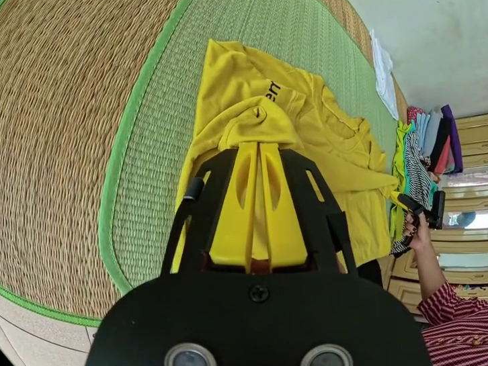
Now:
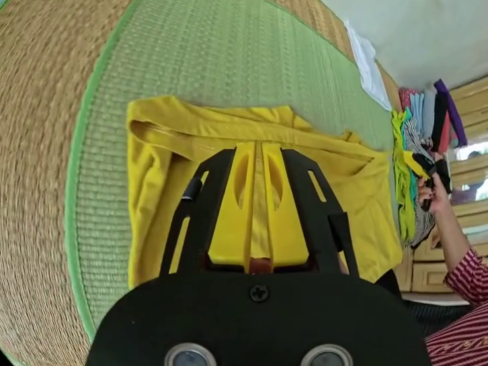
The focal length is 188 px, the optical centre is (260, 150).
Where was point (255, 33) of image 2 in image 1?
[301, 17]
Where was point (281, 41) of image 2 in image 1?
[319, 30]
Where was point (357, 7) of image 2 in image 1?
[384, 20]
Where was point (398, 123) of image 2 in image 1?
[402, 133]
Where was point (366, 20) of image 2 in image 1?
[389, 34]
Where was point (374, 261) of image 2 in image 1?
[366, 241]
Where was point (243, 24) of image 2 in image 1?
[293, 8]
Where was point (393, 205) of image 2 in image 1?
[387, 202]
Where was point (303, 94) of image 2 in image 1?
[330, 75]
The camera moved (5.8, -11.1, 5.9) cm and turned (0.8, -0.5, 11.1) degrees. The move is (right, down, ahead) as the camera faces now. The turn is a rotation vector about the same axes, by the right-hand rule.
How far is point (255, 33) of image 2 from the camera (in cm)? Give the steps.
In image 1: (301, 17)
Lens distortion: too large to triangulate
Depth ≈ 41.0 cm
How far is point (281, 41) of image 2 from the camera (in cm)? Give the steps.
In image 1: (319, 30)
Lens distortion: too large to triangulate
Depth ≈ 46.4 cm
